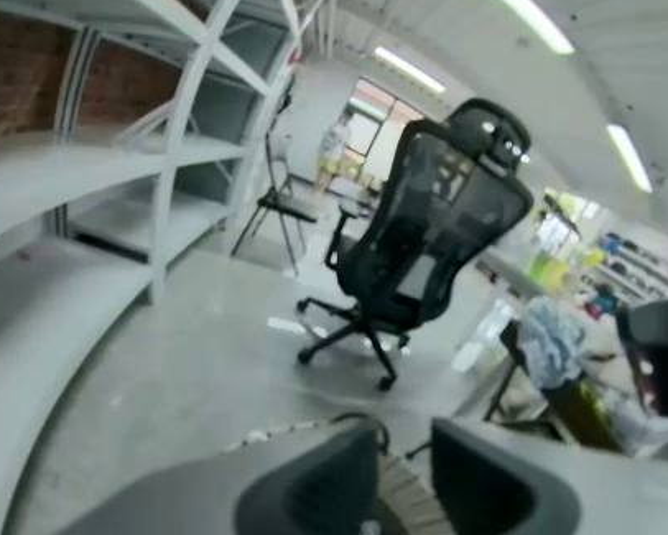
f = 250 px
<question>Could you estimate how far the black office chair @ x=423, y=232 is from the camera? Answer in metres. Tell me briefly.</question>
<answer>I'd estimate 0.80 m.</answer>
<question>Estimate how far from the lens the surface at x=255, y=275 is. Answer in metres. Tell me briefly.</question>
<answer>I'd estimate 1.49 m.</answer>
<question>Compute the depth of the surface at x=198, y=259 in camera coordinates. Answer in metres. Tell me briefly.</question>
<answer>Approximately 1.41 m.</answer>
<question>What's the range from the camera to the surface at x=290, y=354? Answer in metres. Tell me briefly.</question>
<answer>1.03 m, roughly.</answer>
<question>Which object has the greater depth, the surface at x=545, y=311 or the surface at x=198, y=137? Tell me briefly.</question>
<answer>The surface at x=198, y=137 is the farther one.</answer>
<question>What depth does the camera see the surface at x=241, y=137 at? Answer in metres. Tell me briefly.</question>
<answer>It's about 1.68 m away.</answer>
